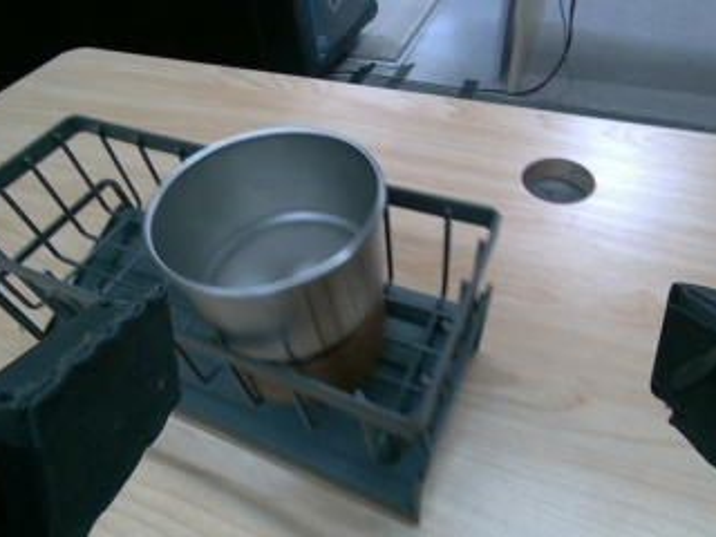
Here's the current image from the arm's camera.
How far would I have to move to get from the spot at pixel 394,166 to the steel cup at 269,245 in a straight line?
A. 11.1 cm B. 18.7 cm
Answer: B
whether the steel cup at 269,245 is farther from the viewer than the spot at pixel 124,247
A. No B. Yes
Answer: A
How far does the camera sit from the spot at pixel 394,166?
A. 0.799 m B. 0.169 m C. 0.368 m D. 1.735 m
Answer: C
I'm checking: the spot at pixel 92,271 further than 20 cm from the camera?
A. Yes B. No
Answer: A
